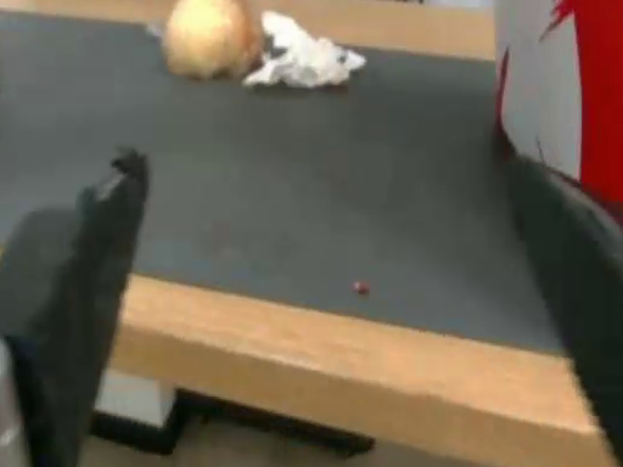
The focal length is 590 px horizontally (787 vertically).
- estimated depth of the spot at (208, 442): 1.255 metres
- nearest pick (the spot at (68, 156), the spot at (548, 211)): the spot at (548, 211)
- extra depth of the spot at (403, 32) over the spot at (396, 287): 0.394 metres
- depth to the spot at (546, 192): 0.129 metres
